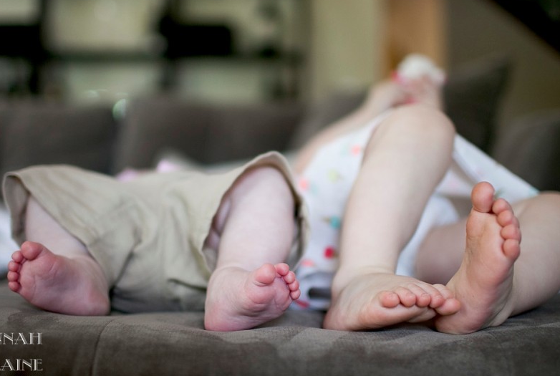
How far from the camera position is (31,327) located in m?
0.56

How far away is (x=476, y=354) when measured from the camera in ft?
1.66

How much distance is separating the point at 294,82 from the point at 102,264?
3.10 metres

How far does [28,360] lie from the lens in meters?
0.52

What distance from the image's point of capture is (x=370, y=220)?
67 cm

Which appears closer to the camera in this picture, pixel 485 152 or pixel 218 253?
pixel 218 253

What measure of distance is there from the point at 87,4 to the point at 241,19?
1.07 m

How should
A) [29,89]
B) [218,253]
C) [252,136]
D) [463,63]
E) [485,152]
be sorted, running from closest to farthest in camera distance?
[218,253] < [485,152] < [252,136] < [29,89] < [463,63]

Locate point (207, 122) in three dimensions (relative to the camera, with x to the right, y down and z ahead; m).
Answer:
(-0.25, -0.22, 1.92)

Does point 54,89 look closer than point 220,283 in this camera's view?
No

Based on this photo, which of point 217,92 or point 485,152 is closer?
point 485,152

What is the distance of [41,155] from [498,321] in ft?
5.46

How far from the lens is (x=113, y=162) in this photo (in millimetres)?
1967

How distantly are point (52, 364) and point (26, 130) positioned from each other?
1.60 meters

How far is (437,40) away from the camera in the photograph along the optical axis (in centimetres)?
571

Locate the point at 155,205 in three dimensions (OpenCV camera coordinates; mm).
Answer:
(-169, 24, 770)

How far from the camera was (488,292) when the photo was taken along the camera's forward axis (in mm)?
531

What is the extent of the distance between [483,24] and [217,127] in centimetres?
428

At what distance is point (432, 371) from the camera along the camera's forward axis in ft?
1.60

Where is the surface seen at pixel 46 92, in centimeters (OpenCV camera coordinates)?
(-151, -62, 368)

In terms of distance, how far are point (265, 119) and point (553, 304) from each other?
1290 millimetres

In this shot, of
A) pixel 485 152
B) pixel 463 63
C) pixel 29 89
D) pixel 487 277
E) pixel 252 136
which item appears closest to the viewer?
pixel 487 277

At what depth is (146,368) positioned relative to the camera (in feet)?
1.63
